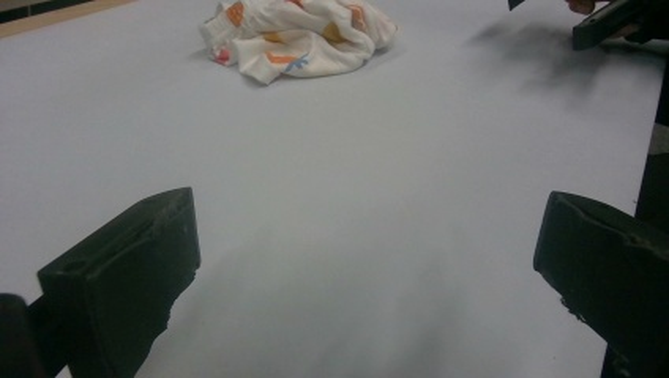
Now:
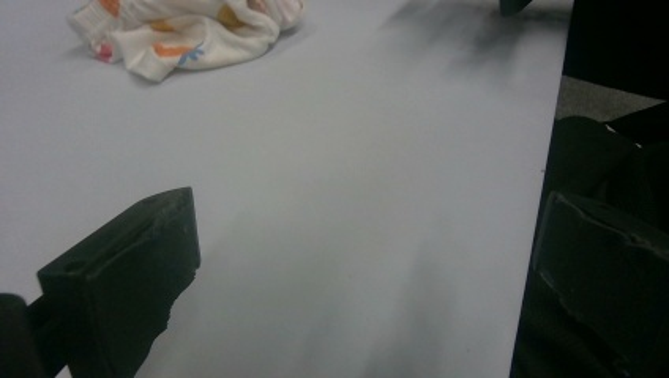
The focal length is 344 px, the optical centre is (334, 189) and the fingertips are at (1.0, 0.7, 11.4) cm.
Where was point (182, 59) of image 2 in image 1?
[289, 66]
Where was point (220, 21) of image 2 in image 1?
[324, 36]
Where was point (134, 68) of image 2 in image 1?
[247, 71]
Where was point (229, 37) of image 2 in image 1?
[331, 50]
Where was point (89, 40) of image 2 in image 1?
[212, 45]
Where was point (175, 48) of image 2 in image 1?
[283, 57]
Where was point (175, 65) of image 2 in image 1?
[282, 71]
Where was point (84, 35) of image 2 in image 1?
[209, 40]
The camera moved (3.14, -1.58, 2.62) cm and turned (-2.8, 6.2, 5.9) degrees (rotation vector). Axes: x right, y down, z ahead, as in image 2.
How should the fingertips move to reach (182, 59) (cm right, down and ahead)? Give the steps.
Same point in image 1: (289, 66)
Lens distortion: small
With the camera's turn undone = (289, 66) rotated by (2.8, -6.2, -5.9) degrees = (235, 51)
Shift in x = 235 - 182 = 53 px
Pixels from centre = 235 - 334 = -99 px
Depth = (focal length × move right - pixels from centre × move ahead) / shift = (344 × 3.14 - (-99) × 2.62) / 53 = (1080.16 - (-259.38)) / 53 = 1339.54 / 53 = 25.3 cm
Right of the camera ≈ -11.3 cm
Down from the camera ≈ -9.7 cm
From the fingertips = (right, down, depth) - fingertips = (-11.3, -9.7, 25.3) - (1.0, 0.7, 11.4) = (-12.3, -10.4, 13.9) cm
If I closed now, would that point be between the fingertips? no
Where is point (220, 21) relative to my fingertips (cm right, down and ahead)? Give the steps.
Same point in image 1: (324, 36)
Lens distortion: small
With the camera's turn undone = (324, 36) rotated by (2.8, -6.2, -5.9) degrees = (269, 17)
Shift in x = 269 - 220 = 49 px
Pixels from centre = 269 - 334 = -65 px
Depth = (focal length × move right - pixels from centre × move ahead) / shift = (344 × 3.14 - (-65) × 2.62) / 49 = (1080.16 - (-170.3)) / 49 = 1250.46 / 49 = 25.5 cm
Right of the camera ≈ -8.6 cm
Down from the camera ≈ -12.6 cm
From the fingertips = (right, down, depth) - fingertips = (-8.6, -12.6, 25.5) - (1.0, 0.7, 11.4) = (-9.6, -13.3, 14.1) cm
If I closed now, would that point be between the fingertips? no
